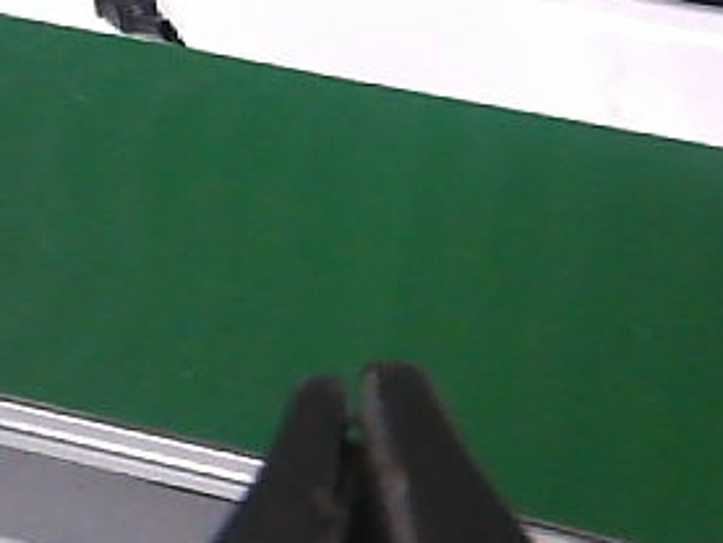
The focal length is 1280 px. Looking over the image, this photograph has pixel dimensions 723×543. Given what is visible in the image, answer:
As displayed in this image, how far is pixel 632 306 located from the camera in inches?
14.40

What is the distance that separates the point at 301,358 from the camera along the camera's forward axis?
349 millimetres

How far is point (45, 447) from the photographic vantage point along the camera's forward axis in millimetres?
343

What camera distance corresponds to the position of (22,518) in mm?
391

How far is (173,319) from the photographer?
35.6cm

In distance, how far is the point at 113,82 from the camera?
0.419 m

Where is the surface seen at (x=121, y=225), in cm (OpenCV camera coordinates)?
(-7.1, -1.3, 37.8)

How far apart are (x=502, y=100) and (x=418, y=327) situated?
19.4 centimetres

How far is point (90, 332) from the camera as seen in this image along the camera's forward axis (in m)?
0.352

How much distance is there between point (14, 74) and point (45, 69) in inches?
0.40

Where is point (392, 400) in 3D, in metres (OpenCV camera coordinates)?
(0.003, 0.010, 0.107)

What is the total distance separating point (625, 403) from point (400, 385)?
0.800ft

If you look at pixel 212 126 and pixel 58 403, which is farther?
pixel 212 126

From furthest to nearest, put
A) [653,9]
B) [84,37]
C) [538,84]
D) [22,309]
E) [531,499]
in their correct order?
[653,9]
[538,84]
[84,37]
[22,309]
[531,499]

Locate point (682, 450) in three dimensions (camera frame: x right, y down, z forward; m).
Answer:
(0.081, 0.045, 0.336)

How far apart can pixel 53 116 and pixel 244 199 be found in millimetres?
72

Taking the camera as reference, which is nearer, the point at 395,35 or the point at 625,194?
the point at 625,194

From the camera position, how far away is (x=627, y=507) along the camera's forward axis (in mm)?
324

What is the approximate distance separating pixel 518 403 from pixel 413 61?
23.5 centimetres

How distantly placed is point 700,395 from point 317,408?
26.0 cm

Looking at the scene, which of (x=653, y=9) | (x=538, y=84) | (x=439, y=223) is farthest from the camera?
(x=653, y=9)

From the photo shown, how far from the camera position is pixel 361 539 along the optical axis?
0.295ft
